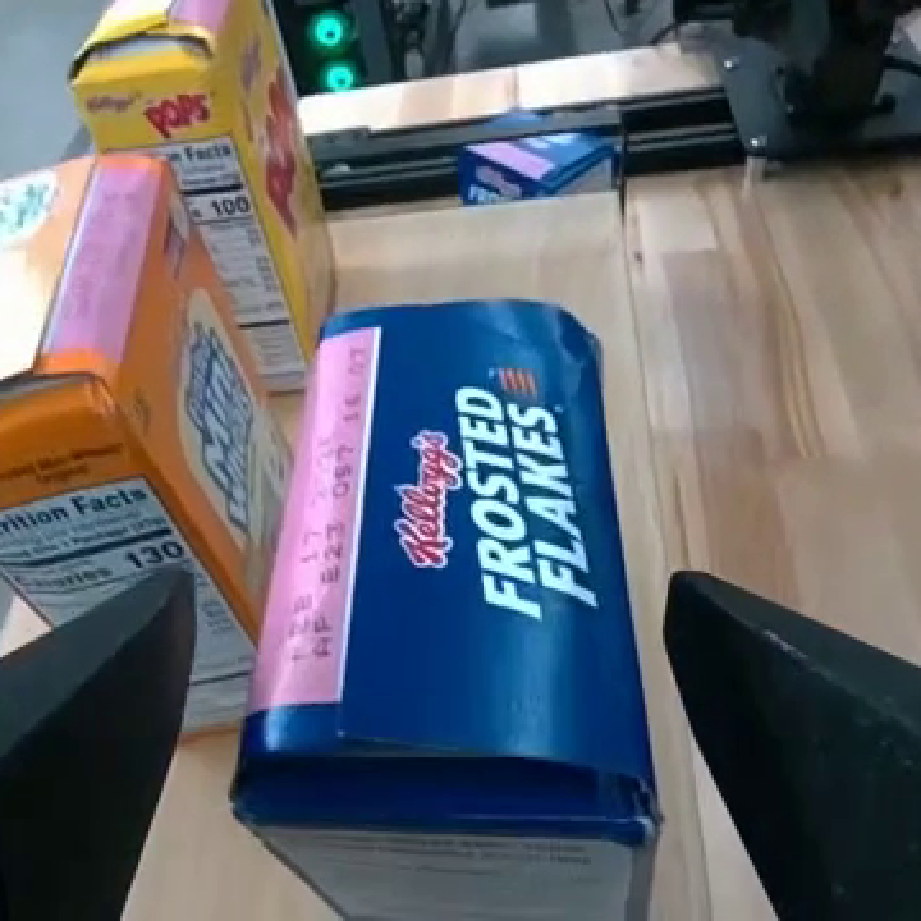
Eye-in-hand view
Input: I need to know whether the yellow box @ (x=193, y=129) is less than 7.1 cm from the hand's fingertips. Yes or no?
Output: No
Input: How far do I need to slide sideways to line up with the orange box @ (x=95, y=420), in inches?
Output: Left 2.0 in
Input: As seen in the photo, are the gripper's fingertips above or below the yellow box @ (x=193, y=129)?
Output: Below
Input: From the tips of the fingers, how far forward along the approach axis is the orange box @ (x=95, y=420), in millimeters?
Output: Approx. 26 mm
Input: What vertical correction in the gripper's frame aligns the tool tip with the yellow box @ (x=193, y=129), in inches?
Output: Up 2.5 in
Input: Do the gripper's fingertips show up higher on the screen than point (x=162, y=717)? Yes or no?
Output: Yes
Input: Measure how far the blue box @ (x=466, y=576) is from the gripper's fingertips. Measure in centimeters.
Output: Approx. 2.5 cm
